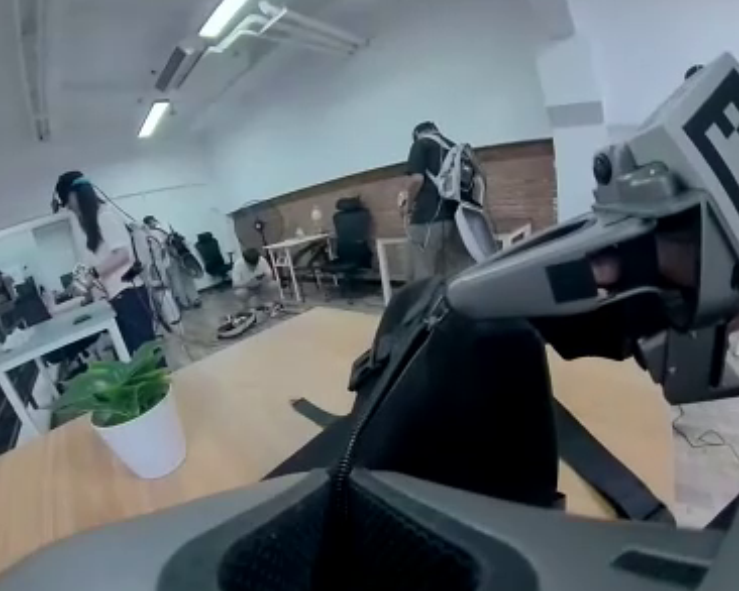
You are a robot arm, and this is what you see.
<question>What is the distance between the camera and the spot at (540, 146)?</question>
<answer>Approximately 2.4 meters.</answer>
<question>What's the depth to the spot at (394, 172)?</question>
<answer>Approximately 3.2 meters.</answer>
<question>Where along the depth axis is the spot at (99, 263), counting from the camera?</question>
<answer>Approximately 1.3 meters.</answer>
